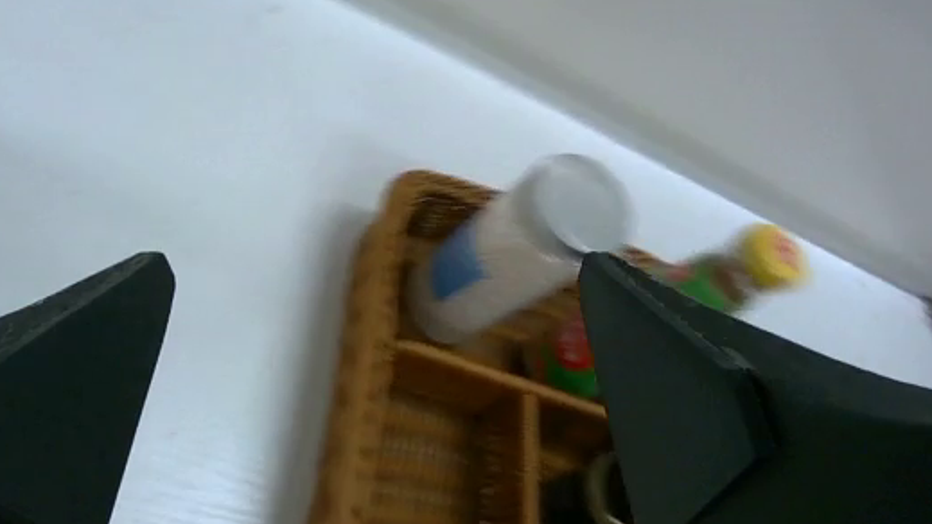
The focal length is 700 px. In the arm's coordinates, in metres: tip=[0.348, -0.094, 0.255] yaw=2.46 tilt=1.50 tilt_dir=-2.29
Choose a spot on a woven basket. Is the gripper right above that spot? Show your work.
Woven basket: at (440, 445)
Spot straight below the gripper: (137, 491)
Offset right in the picture ≈ 0.162 m
Offset up in the picture ≈ 0.038 m
Picture right, in the arm's axes = (cos(yaw), sin(yaw)) = (cos(2.46), sin(2.46)) = (-0.777, 0.630)
Picture up, in the arm's axes = (-sin(yaw), cos(yaw)) = (-0.630, -0.777)
Move = offset right · picture right + offset up · picture up = 0.162 · (-0.777, 0.630) + 0.038 · (-0.630, -0.777) = (-0.150, 0.073) m
Target = tip + move = (0.348, -0.094) + (-0.150, 0.073) = (0.198, -0.021) m
Distance to move = √((-0.150)² + 0.073²) = 0.167 m
Lined up (within 0.02 m)? 0.167 ≥ 0.02, so no
